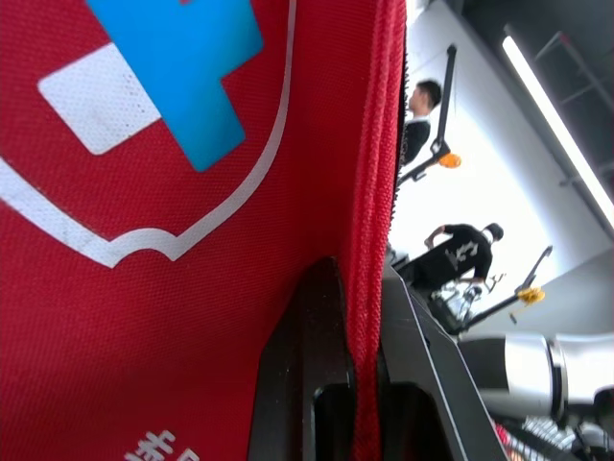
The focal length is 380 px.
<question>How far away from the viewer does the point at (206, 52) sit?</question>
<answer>about 77 mm</answer>
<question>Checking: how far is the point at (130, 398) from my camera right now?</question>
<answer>about 97 mm</answer>
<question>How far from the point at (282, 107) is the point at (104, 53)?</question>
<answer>about 38 mm</answer>
